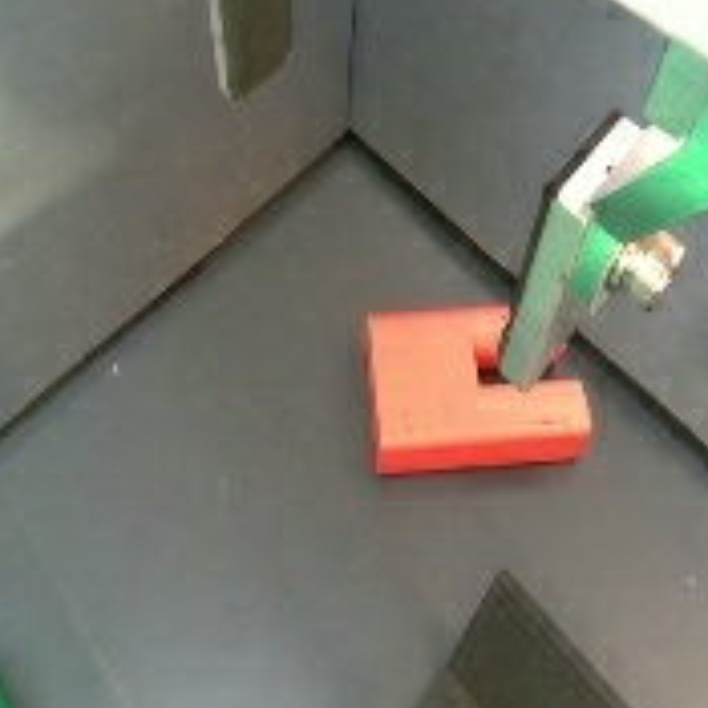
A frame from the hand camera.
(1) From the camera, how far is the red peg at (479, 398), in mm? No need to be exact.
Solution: Roughly 303 mm.
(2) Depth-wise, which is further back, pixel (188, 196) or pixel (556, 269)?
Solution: Pixel (188, 196).
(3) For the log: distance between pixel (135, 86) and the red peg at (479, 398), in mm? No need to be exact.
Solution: Best guess: 216 mm.
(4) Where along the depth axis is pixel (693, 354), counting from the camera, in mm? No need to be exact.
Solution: Depth: 312 mm.
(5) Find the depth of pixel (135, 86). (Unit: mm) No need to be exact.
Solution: Approximately 329 mm.
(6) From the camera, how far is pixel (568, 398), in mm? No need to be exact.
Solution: The camera is 304 mm from pixel (568, 398).
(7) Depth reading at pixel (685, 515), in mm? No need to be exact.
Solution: About 306 mm.
